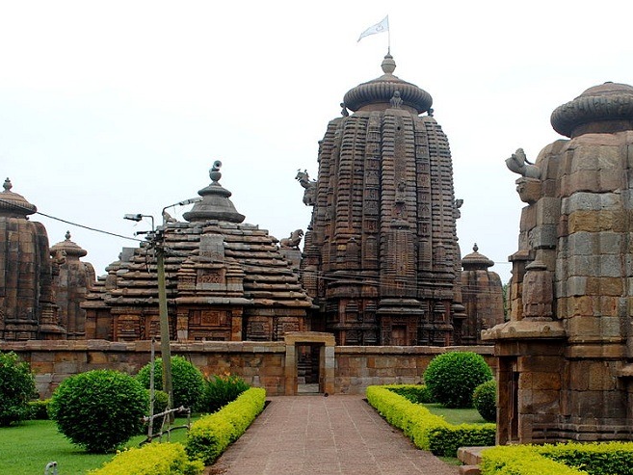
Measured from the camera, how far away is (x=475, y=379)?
2078cm

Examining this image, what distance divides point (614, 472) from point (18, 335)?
2668 cm

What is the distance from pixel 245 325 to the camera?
2955 cm

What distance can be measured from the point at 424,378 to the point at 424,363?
4.05 meters

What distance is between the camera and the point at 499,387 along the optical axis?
39.5 ft

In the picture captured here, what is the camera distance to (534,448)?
9.45 m

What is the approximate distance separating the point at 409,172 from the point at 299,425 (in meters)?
20.6

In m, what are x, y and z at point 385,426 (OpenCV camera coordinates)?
(1.49, 4.05, 17.01)

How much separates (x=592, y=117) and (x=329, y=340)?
50.3ft

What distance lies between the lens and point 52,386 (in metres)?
22.7

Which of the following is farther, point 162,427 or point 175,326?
point 175,326

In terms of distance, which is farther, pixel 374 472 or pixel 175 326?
pixel 175 326

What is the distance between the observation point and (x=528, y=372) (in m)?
11.1

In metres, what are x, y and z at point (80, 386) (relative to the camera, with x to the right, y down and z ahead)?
(-3.99, 2.53, 13.50)

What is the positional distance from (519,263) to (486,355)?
46.8ft

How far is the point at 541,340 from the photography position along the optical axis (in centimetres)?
1109

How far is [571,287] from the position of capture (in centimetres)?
1098

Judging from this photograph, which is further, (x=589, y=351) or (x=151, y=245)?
(x=151, y=245)

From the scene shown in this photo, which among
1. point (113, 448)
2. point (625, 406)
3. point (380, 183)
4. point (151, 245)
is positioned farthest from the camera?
point (380, 183)

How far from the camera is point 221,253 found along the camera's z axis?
30174mm

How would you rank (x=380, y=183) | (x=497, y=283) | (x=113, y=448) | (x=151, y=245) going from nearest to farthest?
(x=113, y=448), (x=151, y=245), (x=380, y=183), (x=497, y=283)

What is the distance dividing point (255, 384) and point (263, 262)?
25.4 feet

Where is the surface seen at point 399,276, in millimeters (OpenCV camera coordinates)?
(3632, 1689, 34775)
